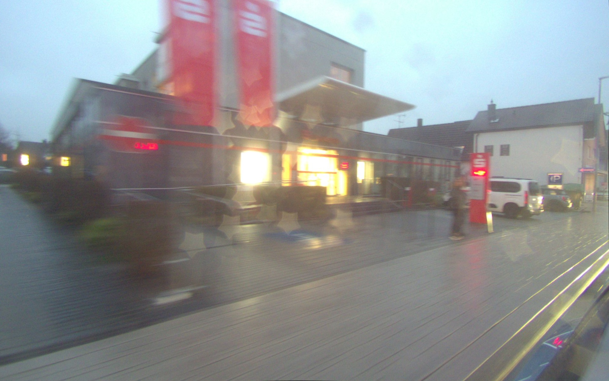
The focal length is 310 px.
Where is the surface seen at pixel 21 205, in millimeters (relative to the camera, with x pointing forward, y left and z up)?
(13357, 11851, -770)

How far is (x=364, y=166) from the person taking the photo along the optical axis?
62.5 ft

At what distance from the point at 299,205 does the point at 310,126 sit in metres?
5.54

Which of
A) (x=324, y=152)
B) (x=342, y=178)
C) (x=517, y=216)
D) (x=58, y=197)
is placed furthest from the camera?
(x=324, y=152)

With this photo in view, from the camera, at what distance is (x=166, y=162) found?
11.0 meters

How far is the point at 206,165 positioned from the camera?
11924 mm

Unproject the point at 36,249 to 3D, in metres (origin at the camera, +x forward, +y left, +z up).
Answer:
(6.10, 5.11, -1.16)

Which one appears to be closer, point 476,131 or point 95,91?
point 95,91

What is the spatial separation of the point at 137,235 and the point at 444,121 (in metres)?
36.5

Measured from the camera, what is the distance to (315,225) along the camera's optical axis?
9607mm

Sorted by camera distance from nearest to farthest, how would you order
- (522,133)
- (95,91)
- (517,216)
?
(95,91), (517,216), (522,133)

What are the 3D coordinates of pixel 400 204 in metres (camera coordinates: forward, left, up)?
(16.95, -5.40, -0.94)

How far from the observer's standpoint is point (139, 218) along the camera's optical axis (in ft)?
13.7

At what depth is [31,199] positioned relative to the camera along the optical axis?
50.7ft

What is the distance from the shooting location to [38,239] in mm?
6915

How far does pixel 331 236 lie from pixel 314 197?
12.6 ft

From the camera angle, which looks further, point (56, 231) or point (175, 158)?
point (175, 158)

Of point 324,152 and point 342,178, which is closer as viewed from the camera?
point 342,178

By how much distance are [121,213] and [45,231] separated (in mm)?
5199

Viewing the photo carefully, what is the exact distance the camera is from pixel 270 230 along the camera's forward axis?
8.36 metres

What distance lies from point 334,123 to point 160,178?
11.4 meters

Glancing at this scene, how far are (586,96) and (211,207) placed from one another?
1336 inches

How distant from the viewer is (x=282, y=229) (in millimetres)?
8512
